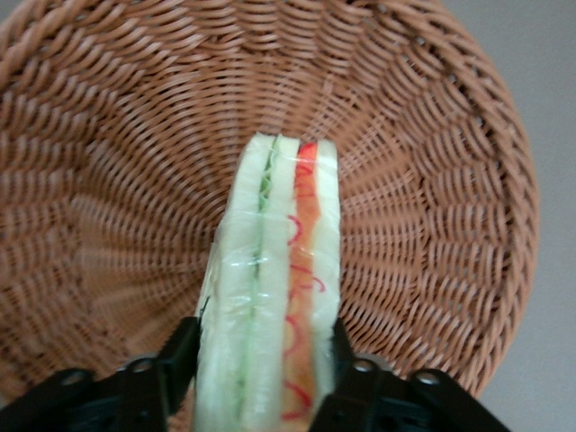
In the actual world, the surface at [452, 139] is how far from the surface at [278, 364] (cm)? Reply in plain English.
It's about 14.2cm.
How far away does the surface at [480, 385] sit from the point where this was shot (cm)? Reply in plain English.
Around 18.5cm.
In this picture, how far from the camera is the surface at [293, 129] (cm)? Reply in plain English.
Approximately 20.1cm.
